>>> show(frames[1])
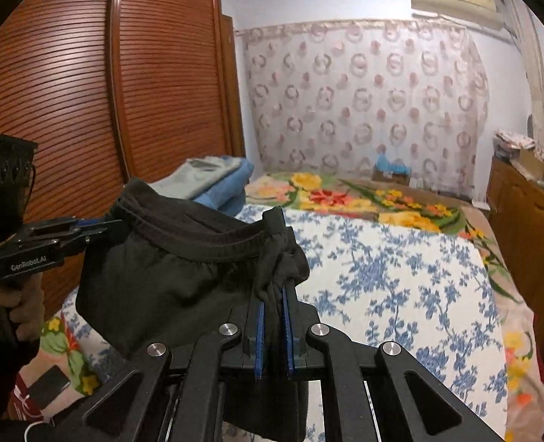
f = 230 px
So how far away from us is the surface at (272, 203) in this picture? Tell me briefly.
About 1.18 meters.
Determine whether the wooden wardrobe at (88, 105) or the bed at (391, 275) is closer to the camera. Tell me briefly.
It's the bed.
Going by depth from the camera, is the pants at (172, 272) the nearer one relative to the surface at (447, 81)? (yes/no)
yes
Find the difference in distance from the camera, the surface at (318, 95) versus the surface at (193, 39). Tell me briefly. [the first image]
0.94 meters more distance.
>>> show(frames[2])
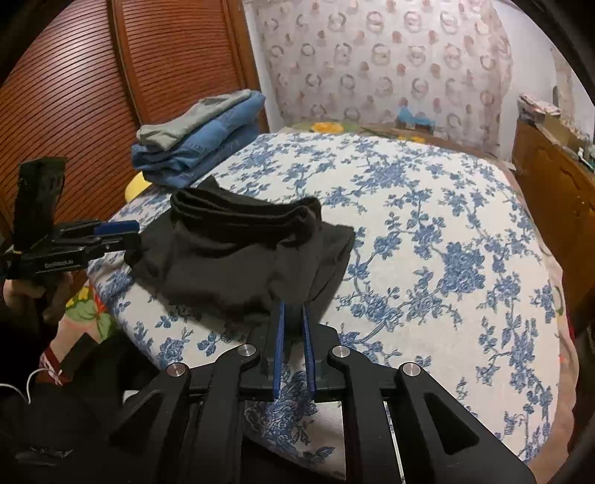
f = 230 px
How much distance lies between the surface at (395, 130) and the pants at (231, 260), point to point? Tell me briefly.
It's about 1.43 meters.
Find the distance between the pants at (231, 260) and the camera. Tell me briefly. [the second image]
Approximately 0.19 meters.
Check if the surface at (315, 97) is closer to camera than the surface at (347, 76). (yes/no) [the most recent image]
no
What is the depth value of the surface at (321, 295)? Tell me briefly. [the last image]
The depth is 0.17 meters.
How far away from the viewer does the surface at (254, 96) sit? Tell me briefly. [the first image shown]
Estimated at 2.10 meters.
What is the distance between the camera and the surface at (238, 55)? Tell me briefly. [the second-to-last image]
1.92 meters, roughly.
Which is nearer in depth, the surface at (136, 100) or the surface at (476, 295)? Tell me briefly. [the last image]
The surface at (476, 295) sits closer.
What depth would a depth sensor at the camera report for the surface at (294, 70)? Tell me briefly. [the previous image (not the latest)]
1.82 meters, roughly.
